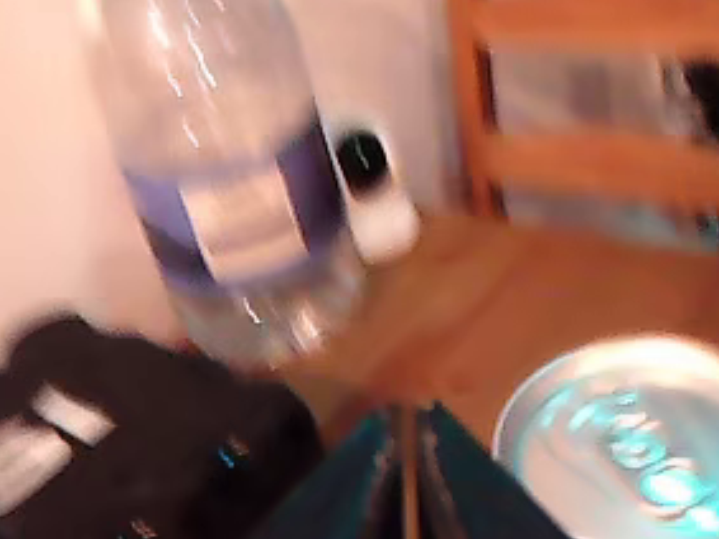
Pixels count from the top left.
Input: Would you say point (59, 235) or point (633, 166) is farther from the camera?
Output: Point (633, 166).
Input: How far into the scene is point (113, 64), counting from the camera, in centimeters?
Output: Approximately 77.2 cm.
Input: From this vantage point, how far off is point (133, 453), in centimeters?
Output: Approximately 62.9 cm.
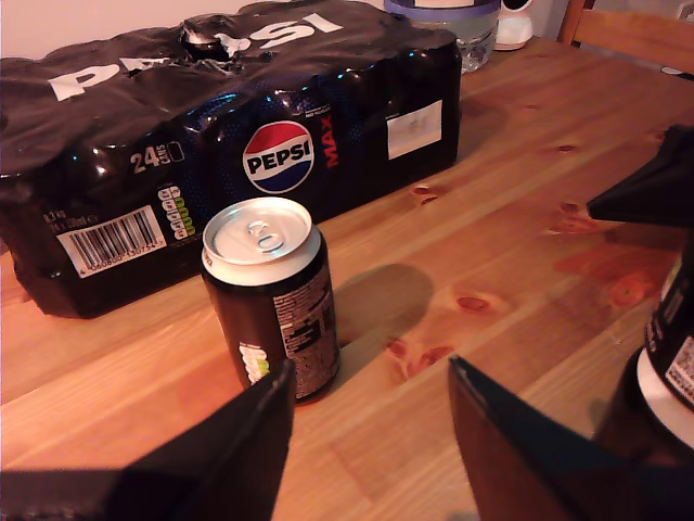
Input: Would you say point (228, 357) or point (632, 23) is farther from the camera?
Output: Point (632, 23).
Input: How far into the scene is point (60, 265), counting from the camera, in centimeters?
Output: Approximately 32.8 cm.
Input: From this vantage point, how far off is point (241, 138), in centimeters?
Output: Approximately 35.4 cm.
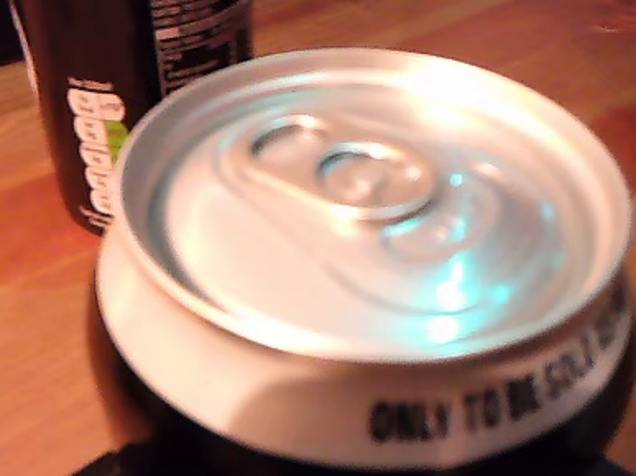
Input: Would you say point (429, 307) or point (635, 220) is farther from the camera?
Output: Point (635, 220).
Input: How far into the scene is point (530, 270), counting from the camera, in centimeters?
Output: Approximately 6.7 cm.
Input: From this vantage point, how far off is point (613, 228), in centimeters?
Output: Approximately 7.1 cm.
